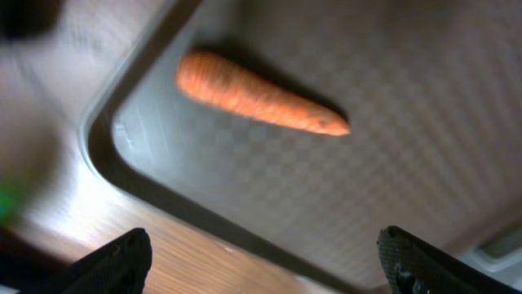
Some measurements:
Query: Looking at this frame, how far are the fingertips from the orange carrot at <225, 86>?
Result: Approximately 93 millimetres.
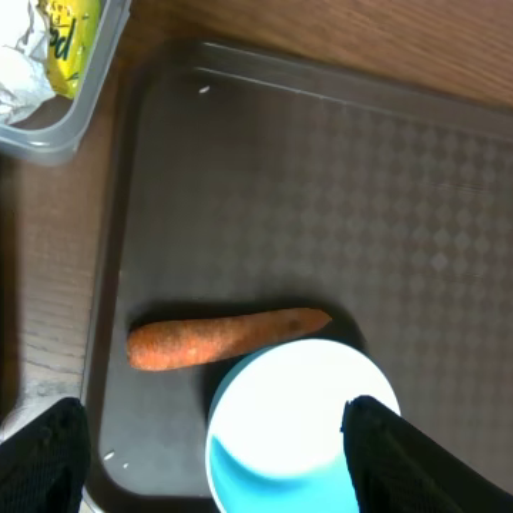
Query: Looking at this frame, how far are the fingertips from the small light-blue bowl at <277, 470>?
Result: Approximately 241 millimetres.
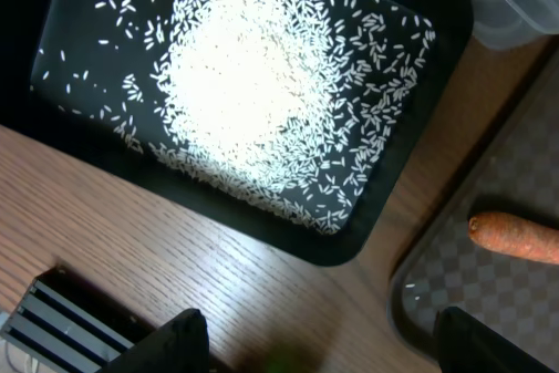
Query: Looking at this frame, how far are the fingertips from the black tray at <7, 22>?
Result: Approximately 277 millimetres.
